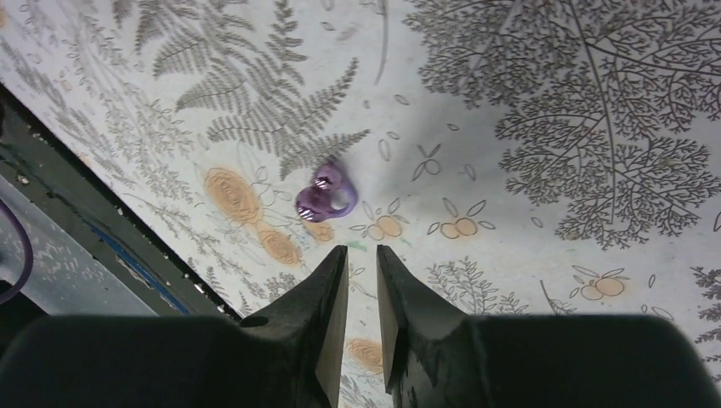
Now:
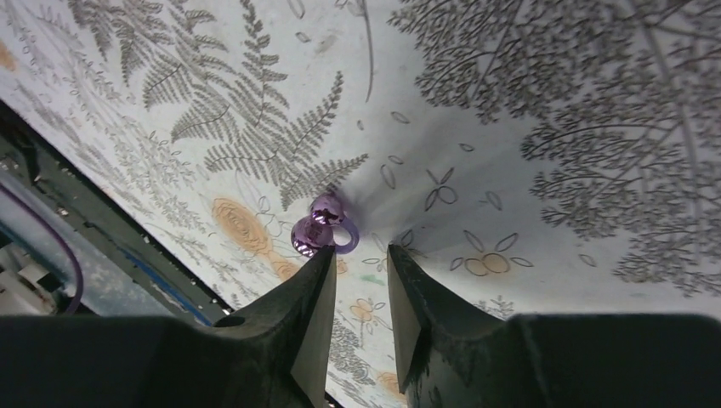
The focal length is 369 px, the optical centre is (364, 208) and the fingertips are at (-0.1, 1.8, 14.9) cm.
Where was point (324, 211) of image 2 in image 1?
[325, 178]
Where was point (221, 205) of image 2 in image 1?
[216, 174]
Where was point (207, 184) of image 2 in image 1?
[205, 153]
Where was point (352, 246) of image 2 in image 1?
[343, 212]
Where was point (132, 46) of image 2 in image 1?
[153, 17]
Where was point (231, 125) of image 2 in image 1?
[243, 98]
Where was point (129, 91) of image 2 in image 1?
[139, 59]
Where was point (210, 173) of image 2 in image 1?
[210, 143]
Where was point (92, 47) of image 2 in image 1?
[107, 13]
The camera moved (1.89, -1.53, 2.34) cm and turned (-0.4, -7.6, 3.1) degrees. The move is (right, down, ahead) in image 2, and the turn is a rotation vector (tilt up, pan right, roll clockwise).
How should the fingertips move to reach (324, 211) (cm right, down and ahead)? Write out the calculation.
In image 1: (325, 178)
Lens distortion: small
Without the rotation = (325, 178) rotated by (0.4, 7.6, -3.1) degrees = (372, 176)
Disparity in x = 372 - 324 = 48 px
Pixels from centre = 372 - 364 = 8 px
Depth = (focal length * move right - pixels from centre * move ahead) / disparity = (369 * 1.89 - 8 * 2.34) / 48 = (697.41 - 18.72) / 48 = 678.69 / 48 = 14.1 cm
Right of the camera = (x - centre x) * depth / focal length = (324 - 364) * 14.1 / 369 = -1.5 cm
Down from the camera = (y - centre y) * depth / focal length = (211 - 208) * 14.1 / 369 = 0.1 cm
From the fingertips = (right, down, depth) - fingertips = (-1.5, 0.1, 14.1) - (-0.1, 1.8, 14.9) = (-1.4, -1.7, -0.8) cm
Between the fingers? maybe
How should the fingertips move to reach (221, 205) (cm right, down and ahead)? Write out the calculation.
In image 1: (216, 174)
Lens distortion: small
Without the rotation = (216, 174) rotated by (0.4, 7.6, -3.1) degrees = (269, 179)
Disparity in x = 269 - 221 = 48 px
Pixels from centre = 269 - 364 = -95 px
Depth = (focal length * move right - pixels from centre * move ahead) / disparity = (369 * 1.89 - (-95) * 2.34) / 48 = (697.41 - (-222.3)) / 48 = 919.71 / 48 = 19.2 cm
Right of the camera = (x - centre x) * depth / focal length = (221 - 364) * 19.2 / 369 = -7.4 cm
Down from the camera = (y - centre y) * depth / focal length = (205 - 208) * 19.2 / 369 = -0.2 cm
From the fingertips = (right, down, depth) - fingertips = (-7.4, -0.2, 19.2) - (-0.1, 1.8, 14.9) = (-7.3, -2.0, 4.3) cm
Between the fingers? no
